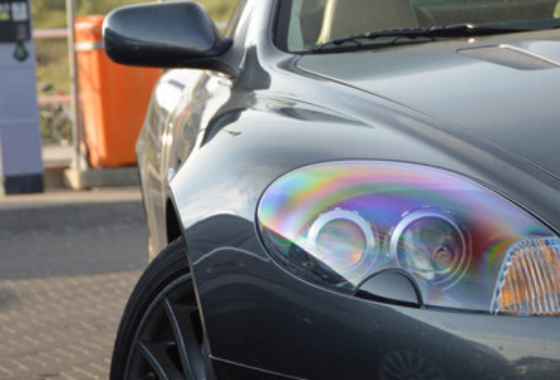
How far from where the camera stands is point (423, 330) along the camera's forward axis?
2.10m

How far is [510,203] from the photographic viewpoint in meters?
2.22

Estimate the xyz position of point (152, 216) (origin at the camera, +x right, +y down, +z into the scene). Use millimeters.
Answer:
(-384, 81, 4296)

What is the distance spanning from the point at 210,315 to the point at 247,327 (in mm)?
116

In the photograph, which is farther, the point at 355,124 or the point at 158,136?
the point at 158,136

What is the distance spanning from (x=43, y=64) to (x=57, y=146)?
1269 inches

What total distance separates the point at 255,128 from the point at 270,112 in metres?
0.08

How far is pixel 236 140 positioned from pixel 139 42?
0.80m

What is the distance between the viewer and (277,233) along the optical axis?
235 cm

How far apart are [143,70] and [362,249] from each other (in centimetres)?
990

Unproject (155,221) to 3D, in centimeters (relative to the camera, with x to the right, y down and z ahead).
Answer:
(-36, 9, 414)

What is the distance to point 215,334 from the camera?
2.40 m

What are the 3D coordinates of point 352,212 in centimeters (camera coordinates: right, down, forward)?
(12, 4, 228)

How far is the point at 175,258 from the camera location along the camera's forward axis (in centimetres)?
283

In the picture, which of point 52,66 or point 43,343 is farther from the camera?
point 52,66

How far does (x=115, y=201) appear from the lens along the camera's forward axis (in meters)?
10.7

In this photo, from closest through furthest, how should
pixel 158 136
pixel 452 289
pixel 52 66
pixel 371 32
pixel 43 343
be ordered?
pixel 452 289 < pixel 371 32 < pixel 158 136 < pixel 43 343 < pixel 52 66

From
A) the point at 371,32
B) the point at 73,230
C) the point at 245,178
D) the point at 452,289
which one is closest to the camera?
the point at 452,289

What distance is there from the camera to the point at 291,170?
2447mm

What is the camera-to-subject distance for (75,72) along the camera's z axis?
481 inches

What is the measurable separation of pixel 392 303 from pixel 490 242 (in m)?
0.19

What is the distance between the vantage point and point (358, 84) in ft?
9.14

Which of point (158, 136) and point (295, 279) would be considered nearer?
point (295, 279)
